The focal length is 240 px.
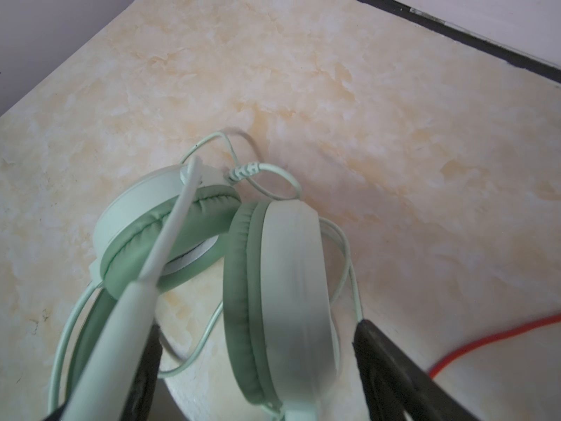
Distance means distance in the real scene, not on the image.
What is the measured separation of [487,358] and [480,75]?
8.74 inches

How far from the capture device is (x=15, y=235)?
0.234 meters

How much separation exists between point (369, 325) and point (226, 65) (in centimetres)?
29.0

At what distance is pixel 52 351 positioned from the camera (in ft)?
0.646

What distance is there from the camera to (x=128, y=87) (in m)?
0.279

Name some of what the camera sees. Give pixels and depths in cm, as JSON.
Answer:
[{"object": "marbled table", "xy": [403, 146], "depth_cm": 22.3}]

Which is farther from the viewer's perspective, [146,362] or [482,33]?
[482,33]

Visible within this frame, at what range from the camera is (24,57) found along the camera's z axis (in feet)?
1.047

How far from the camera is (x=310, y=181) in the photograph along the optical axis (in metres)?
0.221

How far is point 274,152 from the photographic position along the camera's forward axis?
0.233m

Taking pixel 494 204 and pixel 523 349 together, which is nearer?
pixel 523 349

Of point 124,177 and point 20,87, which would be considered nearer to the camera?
point 124,177

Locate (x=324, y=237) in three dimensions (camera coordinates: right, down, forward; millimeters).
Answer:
(35, 21, 206)

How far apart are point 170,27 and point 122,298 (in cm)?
37.5

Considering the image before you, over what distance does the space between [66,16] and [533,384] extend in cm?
64.8

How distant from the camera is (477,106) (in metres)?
0.227

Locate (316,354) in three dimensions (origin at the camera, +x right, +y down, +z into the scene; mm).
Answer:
(14, 55, 102)

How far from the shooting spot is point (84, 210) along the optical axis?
0.235 metres
